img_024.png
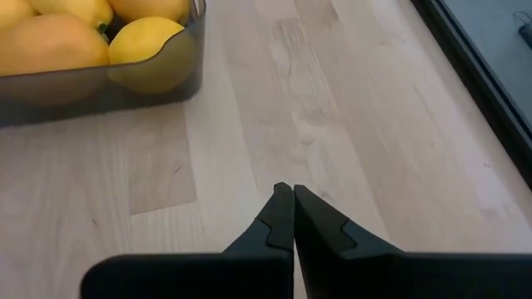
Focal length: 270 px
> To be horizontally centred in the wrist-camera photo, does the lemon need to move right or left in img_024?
right
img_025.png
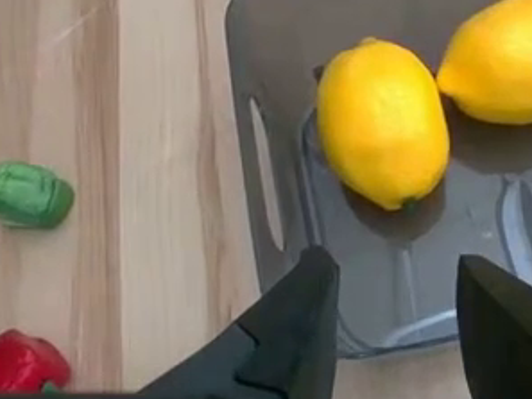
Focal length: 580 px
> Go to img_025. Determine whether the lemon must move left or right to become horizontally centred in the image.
left
